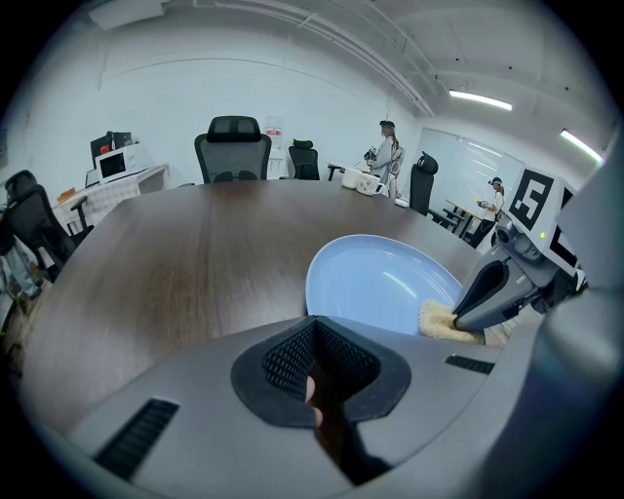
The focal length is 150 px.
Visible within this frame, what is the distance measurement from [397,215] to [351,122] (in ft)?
11.083

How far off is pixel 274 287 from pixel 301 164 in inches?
95.54

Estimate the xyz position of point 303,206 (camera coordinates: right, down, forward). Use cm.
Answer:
(-2.8, -11.6, 41.0)

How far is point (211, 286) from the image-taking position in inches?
6.16

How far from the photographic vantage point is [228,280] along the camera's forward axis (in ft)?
0.555

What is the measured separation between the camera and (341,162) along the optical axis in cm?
294.4

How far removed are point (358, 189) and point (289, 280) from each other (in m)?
0.664

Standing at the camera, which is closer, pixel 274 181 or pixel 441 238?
pixel 441 238

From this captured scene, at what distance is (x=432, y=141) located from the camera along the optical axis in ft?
10.635

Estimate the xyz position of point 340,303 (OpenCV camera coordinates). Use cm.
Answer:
(3.2, 6.6, 16.5)

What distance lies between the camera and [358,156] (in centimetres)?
304.6

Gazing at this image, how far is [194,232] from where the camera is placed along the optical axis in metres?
0.232

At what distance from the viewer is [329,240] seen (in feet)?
0.930

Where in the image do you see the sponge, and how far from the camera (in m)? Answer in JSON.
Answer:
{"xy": [441, 321], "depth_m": 0.132}

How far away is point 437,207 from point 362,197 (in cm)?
462.4

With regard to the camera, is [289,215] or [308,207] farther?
[308,207]

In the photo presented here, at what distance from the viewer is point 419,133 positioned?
350.5cm

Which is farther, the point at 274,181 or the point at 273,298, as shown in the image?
the point at 274,181
